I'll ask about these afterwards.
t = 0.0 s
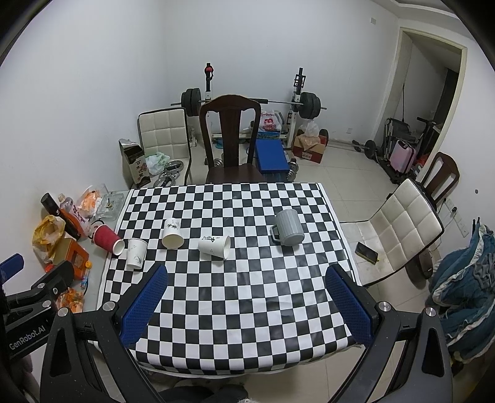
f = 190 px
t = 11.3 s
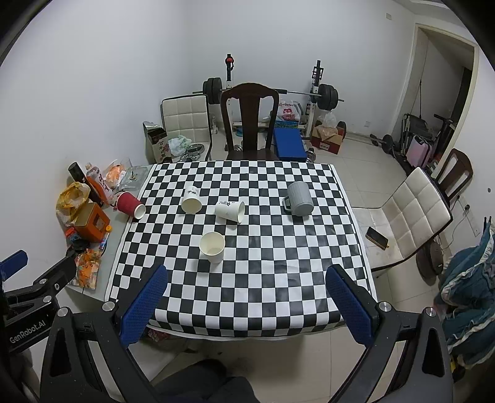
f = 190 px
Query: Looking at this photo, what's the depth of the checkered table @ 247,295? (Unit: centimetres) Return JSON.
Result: {"estimate_cm": 48.9}
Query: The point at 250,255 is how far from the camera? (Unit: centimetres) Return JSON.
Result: {"estimate_cm": 56.6}
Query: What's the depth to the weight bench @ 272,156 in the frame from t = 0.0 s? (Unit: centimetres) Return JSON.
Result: {"estimate_cm": 172.2}
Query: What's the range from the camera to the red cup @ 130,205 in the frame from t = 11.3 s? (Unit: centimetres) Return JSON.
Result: {"estimate_cm": 59.5}
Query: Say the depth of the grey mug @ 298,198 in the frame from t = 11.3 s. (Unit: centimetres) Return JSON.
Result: {"estimate_cm": 62.6}
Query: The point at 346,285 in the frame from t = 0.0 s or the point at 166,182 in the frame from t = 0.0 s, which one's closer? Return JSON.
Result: {"estimate": "point at 346,285 in the frame from t = 0.0 s"}
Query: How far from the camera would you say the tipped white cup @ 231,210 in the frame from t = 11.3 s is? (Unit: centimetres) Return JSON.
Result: {"estimate_cm": 60.4}
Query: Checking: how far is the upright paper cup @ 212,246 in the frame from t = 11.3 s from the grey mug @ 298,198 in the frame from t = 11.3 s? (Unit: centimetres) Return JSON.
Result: {"estimate_cm": 32.2}
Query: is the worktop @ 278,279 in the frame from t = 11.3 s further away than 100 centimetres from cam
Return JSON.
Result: {"estimate": false}
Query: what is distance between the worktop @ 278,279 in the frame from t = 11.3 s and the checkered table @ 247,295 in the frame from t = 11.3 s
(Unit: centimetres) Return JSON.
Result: {"estimate_cm": 10.2}
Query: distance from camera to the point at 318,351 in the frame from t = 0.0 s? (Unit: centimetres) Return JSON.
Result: {"estimate_cm": 37.9}
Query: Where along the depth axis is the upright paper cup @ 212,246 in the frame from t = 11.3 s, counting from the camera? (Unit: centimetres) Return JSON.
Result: {"estimate_cm": 54.3}
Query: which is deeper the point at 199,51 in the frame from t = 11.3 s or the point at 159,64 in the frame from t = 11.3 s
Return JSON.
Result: {"estimate": "point at 199,51 in the frame from t = 11.3 s"}
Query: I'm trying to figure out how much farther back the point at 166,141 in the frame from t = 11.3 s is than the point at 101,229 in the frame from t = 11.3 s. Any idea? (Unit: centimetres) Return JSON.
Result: {"estimate_cm": 52.5}
